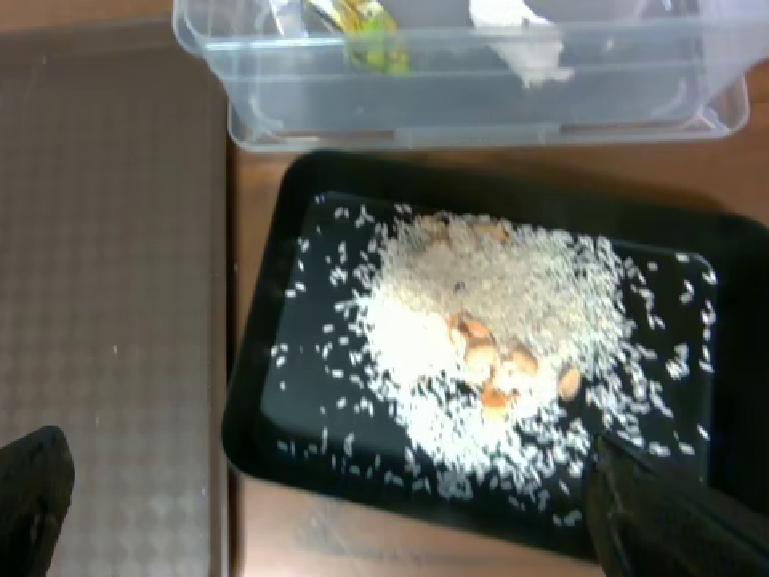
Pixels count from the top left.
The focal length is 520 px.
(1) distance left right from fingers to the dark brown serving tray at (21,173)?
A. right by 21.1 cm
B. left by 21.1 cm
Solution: B
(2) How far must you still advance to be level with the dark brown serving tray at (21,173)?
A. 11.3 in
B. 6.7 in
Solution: A
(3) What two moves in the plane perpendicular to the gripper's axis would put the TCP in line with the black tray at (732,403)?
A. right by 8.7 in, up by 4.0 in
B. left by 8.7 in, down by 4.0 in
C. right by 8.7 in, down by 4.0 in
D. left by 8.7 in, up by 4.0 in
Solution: C
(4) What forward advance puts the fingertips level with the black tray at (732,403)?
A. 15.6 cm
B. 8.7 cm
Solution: A
